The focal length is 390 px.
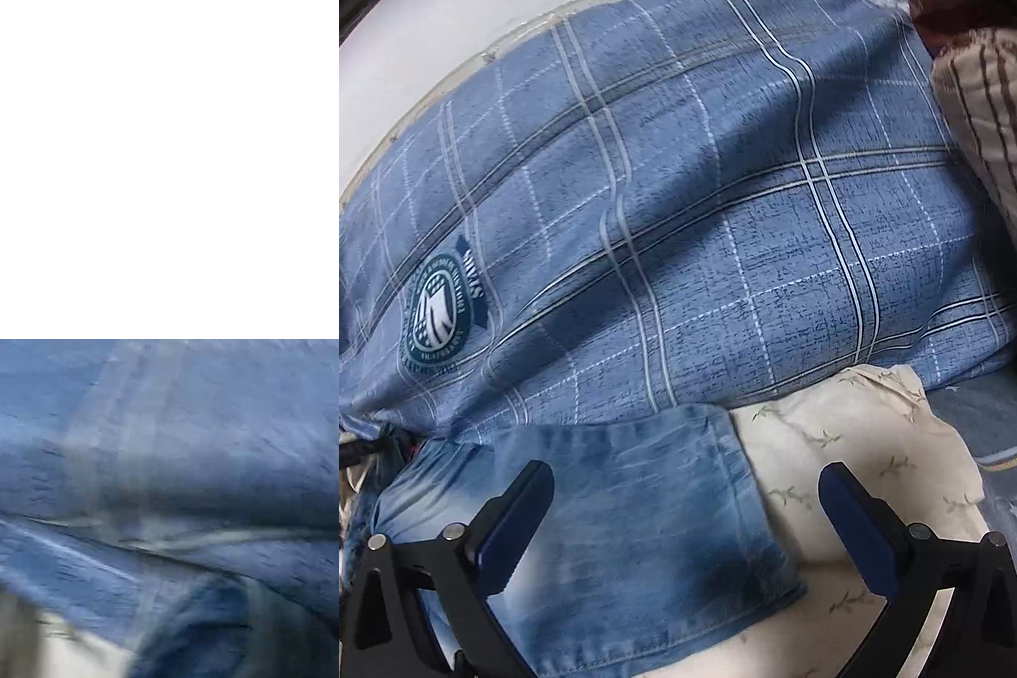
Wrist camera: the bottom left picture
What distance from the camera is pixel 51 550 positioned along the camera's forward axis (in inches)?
6.50

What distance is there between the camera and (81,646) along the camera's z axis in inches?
6.52

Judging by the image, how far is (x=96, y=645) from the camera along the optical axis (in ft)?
0.543

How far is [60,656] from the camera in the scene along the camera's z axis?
0.534 ft

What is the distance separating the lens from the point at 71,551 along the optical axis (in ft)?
0.535

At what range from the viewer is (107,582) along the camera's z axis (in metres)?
0.157
